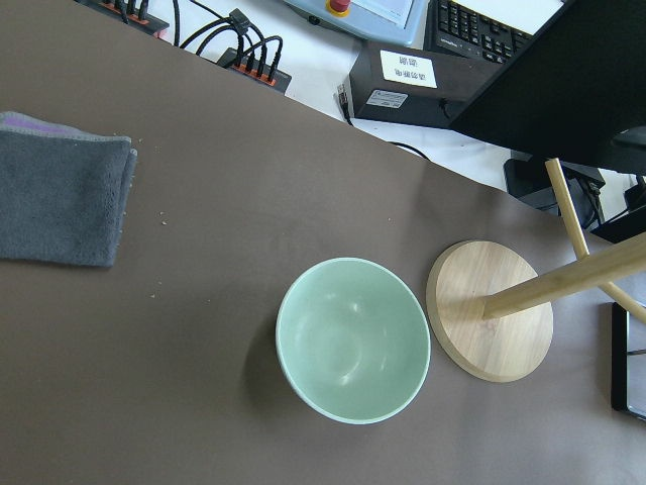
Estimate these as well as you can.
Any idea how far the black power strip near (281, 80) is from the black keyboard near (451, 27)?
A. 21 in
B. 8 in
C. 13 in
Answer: C
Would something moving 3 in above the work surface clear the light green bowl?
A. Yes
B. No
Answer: A
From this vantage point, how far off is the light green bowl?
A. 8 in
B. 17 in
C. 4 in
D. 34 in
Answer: B
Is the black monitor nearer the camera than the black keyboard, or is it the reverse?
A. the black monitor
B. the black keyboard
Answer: A
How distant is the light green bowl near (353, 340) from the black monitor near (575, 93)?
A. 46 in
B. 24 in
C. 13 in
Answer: C
